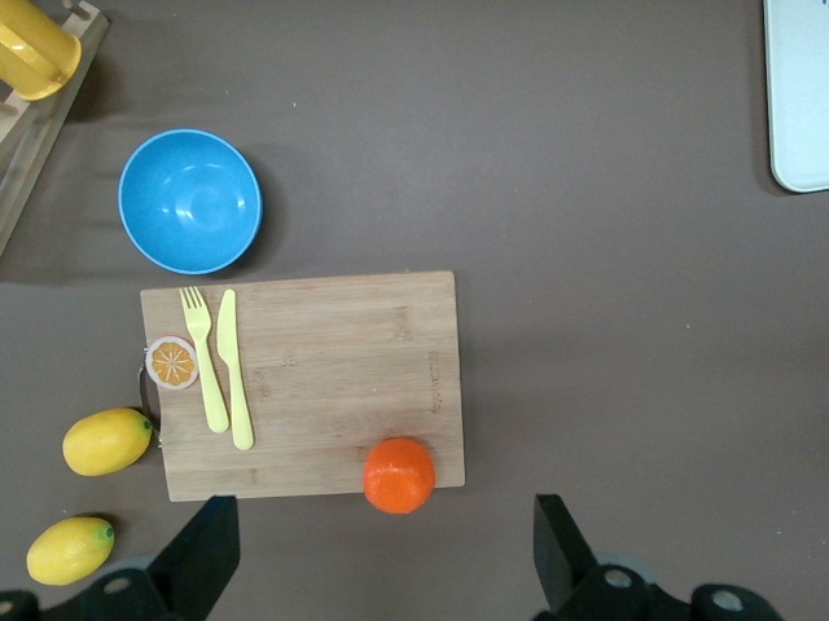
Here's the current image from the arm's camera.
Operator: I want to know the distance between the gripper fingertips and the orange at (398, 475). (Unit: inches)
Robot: about 13.2 inches
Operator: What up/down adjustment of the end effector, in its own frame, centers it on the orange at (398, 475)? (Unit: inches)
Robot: down by 4.7 inches
